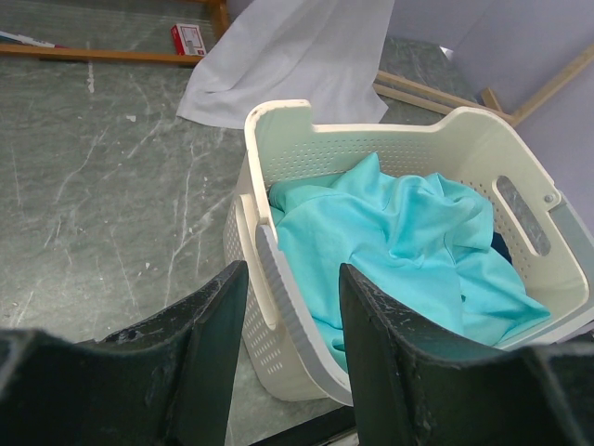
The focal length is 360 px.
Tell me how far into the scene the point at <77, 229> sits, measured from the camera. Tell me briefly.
The point at <77, 229> sits 404 millimeters from the camera.
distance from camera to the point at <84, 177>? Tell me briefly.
In camera coordinates, the point at <84, 177> has a depth of 435 millimeters.
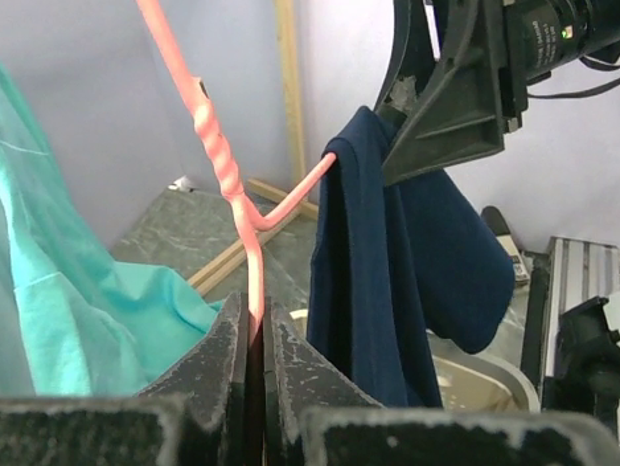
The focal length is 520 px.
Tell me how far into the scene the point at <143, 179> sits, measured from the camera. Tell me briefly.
The point at <143, 179> sits 990 millimeters from the camera.
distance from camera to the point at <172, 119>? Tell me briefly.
In camera coordinates, the point at <172, 119> has a depth of 1012 millimeters.
